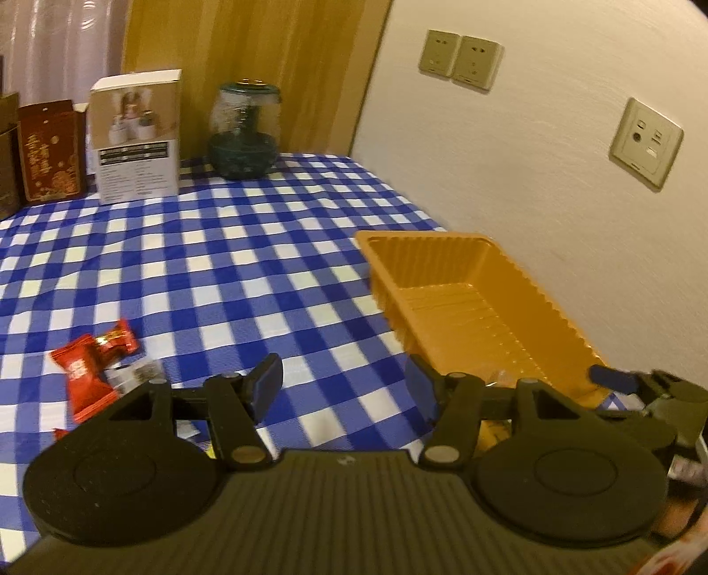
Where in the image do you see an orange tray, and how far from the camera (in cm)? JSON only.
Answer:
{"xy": [443, 266], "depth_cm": 41.0}

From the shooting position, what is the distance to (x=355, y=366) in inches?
11.60

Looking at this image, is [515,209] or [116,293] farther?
[515,209]

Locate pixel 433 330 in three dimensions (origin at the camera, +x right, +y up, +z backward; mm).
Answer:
(98, -56, -353)

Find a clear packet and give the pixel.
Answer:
[137, 376]

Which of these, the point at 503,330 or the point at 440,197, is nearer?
the point at 503,330

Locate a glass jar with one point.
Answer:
(244, 128)

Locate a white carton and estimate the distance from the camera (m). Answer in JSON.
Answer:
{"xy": [137, 137], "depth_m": 0.369}

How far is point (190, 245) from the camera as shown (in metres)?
0.374

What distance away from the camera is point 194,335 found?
0.911 feet

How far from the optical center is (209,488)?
4.7 cm

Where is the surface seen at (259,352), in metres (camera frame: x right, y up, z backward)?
(-0.076, -0.065, -0.282)

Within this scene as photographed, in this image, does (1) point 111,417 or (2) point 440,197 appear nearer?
(1) point 111,417

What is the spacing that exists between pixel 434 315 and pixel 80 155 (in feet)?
1.861

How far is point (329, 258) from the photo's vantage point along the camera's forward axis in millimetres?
419

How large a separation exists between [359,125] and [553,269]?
53.1 cm

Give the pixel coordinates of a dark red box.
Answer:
(51, 151)

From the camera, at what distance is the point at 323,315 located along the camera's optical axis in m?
0.337

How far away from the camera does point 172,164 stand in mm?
422

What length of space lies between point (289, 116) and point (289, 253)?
0.372 meters

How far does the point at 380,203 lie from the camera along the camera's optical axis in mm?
581

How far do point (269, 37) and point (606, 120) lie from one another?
56.7cm
